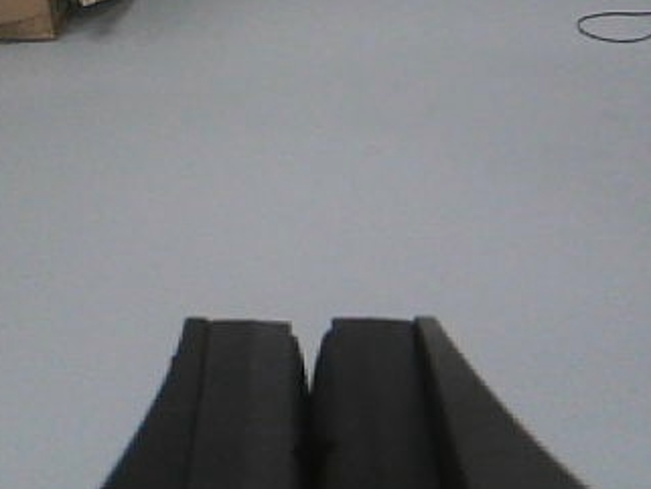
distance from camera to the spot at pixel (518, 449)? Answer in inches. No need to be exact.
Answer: Roughly 4 in from the viewpoint.
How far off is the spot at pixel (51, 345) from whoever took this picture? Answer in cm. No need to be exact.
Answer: About 143 cm from the camera.
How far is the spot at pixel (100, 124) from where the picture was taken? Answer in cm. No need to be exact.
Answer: It's 189 cm away.
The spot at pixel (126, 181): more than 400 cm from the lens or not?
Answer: no
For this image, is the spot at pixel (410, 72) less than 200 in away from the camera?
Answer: yes
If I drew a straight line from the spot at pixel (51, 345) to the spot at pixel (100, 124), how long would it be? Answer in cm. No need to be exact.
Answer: Best guess: 60 cm.
